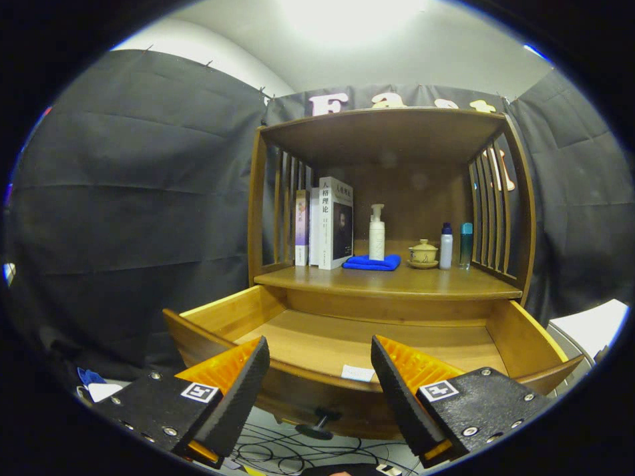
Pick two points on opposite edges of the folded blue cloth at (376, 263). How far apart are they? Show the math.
Physical span: about 14.4 cm
Opposite edges: (344, 263), (399, 263)
Apparent span = 399 - 344 = 55 px
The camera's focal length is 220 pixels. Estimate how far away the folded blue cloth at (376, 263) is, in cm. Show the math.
Distance from the camera = focal length * physical span / apparent span = 220 * 14.4 / 55 = 57.6 cm
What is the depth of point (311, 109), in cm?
130.6
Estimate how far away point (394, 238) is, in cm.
66.6
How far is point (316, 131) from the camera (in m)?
0.43
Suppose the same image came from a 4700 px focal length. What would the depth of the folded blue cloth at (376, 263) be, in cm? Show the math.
Distance from the camera = focal length * physical span / apparent span = 4700 * 14.4 / 55 = 1230.5 cm
